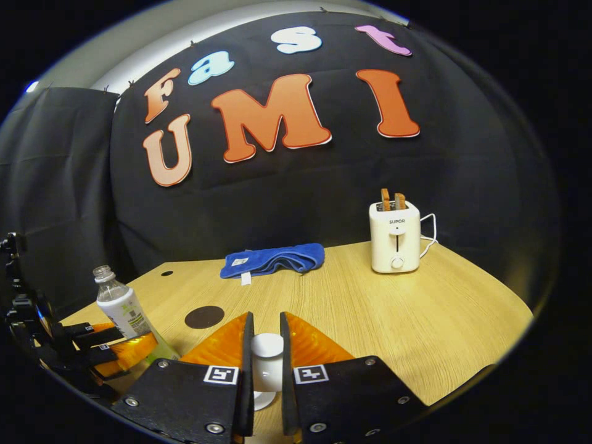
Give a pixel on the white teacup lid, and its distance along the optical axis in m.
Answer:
(267,351), 0.092 m

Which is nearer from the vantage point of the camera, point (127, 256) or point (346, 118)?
point (346, 118)

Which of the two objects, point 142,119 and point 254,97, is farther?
point 142,119

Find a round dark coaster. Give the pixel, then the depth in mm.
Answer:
(204, 317), 355 mm

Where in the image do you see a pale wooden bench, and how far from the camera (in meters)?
(361, 308), 0.324 meters

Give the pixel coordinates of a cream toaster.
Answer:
[395,238]

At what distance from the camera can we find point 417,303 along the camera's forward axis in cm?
28.1

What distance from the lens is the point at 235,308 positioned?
15.38 inches

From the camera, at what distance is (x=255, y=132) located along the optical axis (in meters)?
0.58

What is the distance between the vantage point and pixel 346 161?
1.854 feet

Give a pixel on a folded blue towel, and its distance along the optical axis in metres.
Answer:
[274,259], 0.570 metres

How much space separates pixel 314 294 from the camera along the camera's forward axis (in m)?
0.41

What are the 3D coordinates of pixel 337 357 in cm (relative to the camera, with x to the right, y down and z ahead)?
(2.6, 8.1, 8.0)

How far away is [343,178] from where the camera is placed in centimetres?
58.4

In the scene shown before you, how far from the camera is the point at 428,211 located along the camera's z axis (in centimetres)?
54.3

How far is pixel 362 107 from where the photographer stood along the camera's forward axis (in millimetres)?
489

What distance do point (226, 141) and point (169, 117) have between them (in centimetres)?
34.7

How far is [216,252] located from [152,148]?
61.5 cm

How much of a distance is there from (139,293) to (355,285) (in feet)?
2.26

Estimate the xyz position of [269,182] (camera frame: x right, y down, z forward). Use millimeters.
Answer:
(-83, -147, 627)

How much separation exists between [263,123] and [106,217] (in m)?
0.94
